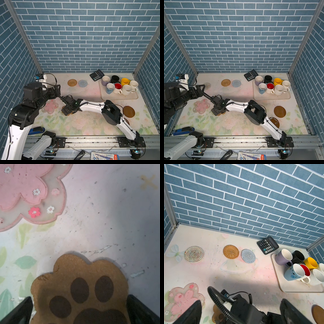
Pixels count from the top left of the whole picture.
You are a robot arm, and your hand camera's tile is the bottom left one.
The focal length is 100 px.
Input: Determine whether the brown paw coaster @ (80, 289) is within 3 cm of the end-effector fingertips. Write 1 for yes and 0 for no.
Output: 1
